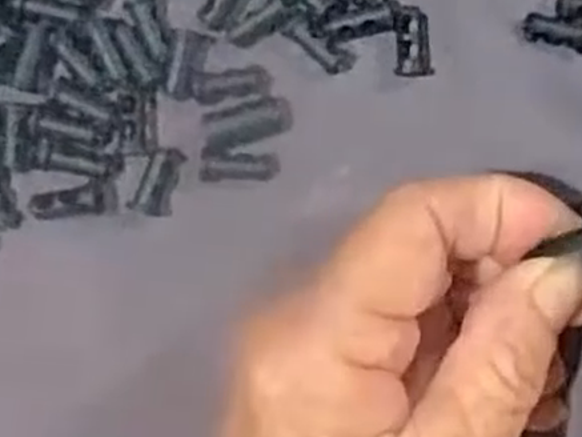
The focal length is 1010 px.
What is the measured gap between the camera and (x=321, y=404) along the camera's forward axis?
0.613 ft

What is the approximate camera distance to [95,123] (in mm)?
252

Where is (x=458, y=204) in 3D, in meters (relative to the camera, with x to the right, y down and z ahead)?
(0.035, -0.003, 0.205)

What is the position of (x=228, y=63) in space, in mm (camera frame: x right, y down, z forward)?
(-15, -38, 249)

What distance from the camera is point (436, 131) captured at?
0.243 meters

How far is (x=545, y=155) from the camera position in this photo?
240 millimetres

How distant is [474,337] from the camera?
0.664 ft

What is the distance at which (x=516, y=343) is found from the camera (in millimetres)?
199

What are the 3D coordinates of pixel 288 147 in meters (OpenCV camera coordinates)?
(0.000, -0.018, 0.249)

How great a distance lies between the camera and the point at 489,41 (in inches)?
9.44

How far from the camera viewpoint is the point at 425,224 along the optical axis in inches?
7.87

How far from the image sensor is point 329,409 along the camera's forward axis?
18.7 centimetres
